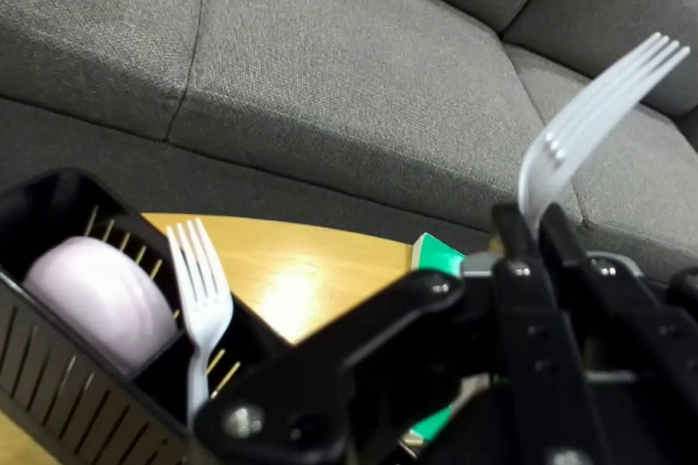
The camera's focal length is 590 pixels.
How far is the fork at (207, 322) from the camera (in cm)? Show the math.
Actual size ~ 2.0 cm
Edges: (184, 325), (230, 320)
Apparent size = sqrt((230 - 184)**2 + (325 - 320)**2) = 46 px
Distance = focal length * actual size / apparent size = 590 * 2.0 / 46 = 25.7 cm
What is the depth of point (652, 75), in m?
0.16
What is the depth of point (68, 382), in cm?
23.9
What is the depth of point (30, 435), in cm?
28.1
